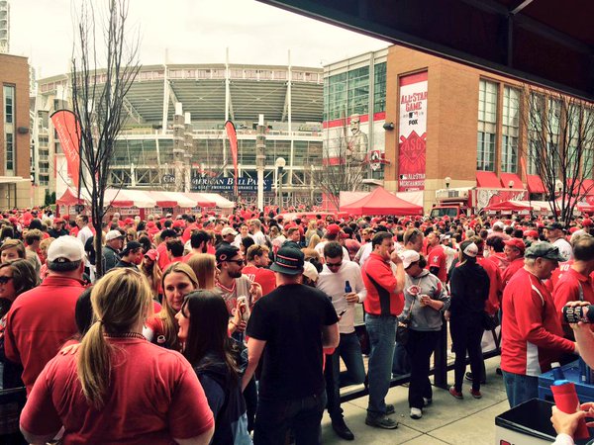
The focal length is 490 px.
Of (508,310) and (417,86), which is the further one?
(417,86)

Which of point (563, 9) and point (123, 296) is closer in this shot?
point (123, 296)

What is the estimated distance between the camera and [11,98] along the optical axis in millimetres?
46281

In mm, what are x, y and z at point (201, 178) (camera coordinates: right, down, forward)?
(-10023, -4622, 50938)

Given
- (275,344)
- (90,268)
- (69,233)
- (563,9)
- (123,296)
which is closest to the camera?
(123,296)

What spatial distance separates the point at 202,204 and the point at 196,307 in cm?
2713

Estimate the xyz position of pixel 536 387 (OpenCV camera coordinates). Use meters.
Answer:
(1.94, 1.34, 3.93)

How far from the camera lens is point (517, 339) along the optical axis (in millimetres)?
3959

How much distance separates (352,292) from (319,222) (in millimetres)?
10150

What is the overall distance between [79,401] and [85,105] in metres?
6.02

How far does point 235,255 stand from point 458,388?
10.7ft

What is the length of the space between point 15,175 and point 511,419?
52.9 m

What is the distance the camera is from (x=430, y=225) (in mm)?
15836

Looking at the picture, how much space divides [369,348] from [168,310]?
277cm

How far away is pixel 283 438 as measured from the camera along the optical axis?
3.26m

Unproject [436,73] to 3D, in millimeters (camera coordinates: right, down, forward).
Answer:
(13518, -14480, 47188)

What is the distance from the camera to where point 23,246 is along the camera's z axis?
18.6 feet

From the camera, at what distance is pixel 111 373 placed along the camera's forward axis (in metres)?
1.92

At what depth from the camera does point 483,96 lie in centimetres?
5119

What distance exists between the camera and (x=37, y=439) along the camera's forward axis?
2.03 meters

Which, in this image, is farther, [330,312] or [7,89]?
[7,89]

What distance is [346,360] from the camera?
4.94 meters

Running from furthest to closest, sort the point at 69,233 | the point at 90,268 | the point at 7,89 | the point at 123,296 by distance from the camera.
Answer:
the point at 7,89, the point at 69,233, the point at 90,268, the point at 123,296
